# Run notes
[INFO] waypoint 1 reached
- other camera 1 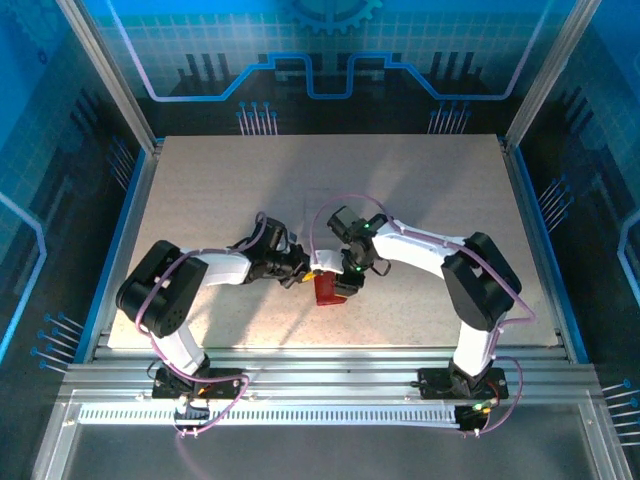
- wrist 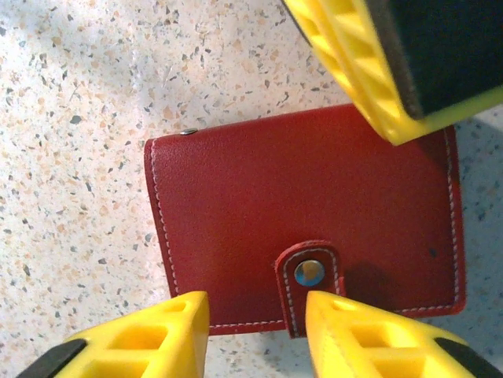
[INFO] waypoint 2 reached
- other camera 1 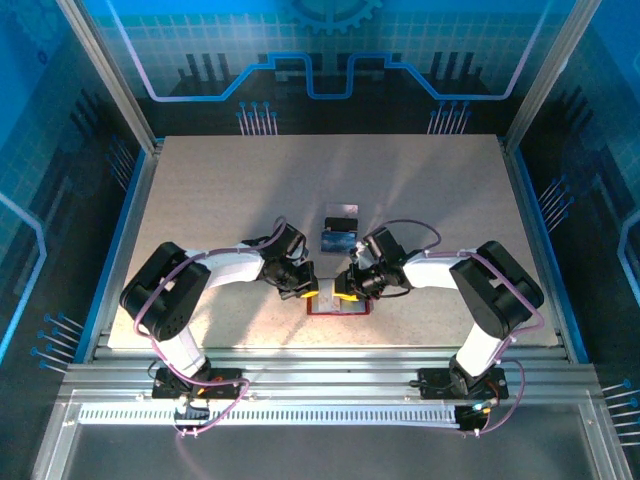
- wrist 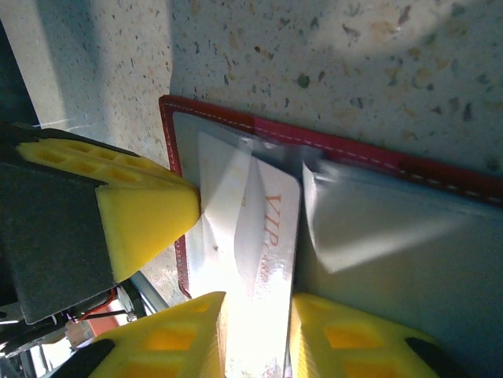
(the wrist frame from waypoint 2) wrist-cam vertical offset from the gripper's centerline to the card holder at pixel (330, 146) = 5 centimeters up
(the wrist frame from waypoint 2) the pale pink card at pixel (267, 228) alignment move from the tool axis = 0 centimeters to the right, 2 centimeters up
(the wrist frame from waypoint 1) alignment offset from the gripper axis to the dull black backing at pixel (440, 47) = 3 centimeters to the right, 7 centimeters up
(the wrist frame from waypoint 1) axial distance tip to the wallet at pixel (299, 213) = 2 centimeters
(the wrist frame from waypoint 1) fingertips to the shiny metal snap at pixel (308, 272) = 2 centimeters
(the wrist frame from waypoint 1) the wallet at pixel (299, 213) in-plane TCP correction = 1 centimeter to the right, 2 centimeters up
